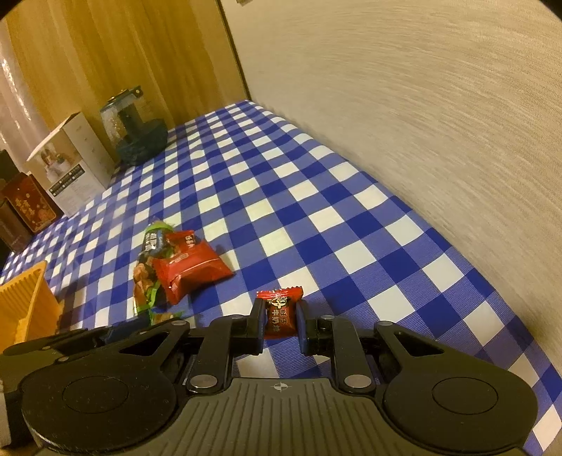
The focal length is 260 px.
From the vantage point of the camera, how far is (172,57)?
1.507 feet

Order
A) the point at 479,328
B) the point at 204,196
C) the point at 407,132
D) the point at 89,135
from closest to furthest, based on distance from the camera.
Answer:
the point at 479,328, the point at 407,132, the point at 204,196, the point at 89,135

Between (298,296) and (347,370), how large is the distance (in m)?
0.078

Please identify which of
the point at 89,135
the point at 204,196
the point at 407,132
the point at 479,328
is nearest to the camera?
the point at 479,328

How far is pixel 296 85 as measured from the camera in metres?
0.342

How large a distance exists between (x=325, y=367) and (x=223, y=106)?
0.637m

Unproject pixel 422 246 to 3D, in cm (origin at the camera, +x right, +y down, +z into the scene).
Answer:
(12.4, 0.3, 20.5)

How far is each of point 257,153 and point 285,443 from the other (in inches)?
15.11

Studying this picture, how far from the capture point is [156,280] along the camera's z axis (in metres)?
0.233

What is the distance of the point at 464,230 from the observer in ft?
0.583

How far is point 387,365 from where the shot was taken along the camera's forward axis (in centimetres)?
7.0

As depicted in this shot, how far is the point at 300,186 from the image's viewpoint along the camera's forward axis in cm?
29.9

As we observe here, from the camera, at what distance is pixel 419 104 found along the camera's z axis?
0.534ft

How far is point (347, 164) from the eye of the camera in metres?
0.301

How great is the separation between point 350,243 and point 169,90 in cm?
56.6

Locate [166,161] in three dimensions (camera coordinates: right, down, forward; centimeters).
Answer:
(-22.1, -15.8, 46.1)

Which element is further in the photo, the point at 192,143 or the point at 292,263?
the point at 192,143

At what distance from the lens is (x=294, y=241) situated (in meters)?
0.247

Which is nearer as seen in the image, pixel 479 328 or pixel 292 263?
pixel 479 328

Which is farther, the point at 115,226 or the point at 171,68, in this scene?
the point at 171,68

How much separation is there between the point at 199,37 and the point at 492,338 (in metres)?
0.719

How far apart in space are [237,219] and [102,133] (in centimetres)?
50.2

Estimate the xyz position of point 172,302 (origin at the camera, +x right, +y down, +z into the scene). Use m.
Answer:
(-0.094, 0.053, 0.214)
